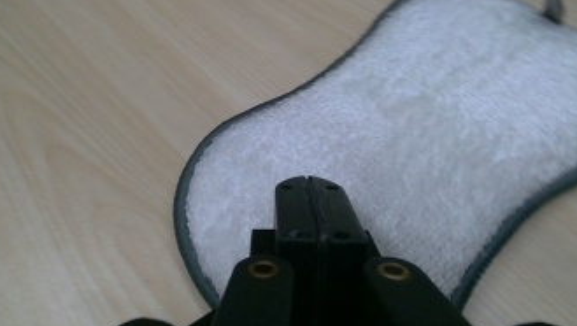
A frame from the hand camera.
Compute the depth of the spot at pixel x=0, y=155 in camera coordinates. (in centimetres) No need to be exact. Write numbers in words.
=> fifteen centimetres
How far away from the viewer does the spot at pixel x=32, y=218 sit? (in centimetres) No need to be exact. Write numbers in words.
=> fourteen centimetres
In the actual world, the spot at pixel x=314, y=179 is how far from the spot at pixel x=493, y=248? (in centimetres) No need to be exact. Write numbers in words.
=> seven centimetres
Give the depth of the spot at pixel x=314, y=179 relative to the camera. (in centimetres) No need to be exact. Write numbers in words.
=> eleven centimetres
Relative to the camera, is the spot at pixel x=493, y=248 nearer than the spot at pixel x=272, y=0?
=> yes
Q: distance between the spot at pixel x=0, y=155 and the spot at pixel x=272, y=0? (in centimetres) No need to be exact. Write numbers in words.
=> fourteen centimetres
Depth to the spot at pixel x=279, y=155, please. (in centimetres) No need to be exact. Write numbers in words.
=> thirteen centimetres
